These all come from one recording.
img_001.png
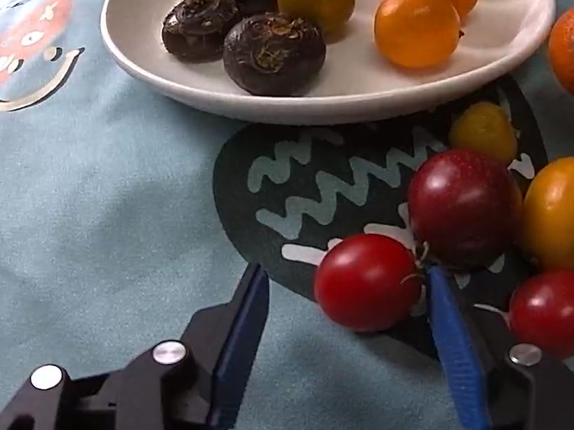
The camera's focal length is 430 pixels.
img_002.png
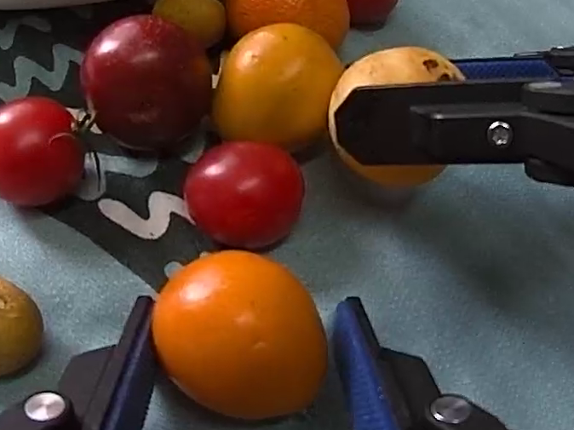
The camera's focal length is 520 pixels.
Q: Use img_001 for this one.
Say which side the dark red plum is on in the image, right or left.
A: right
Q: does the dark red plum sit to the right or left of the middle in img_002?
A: left
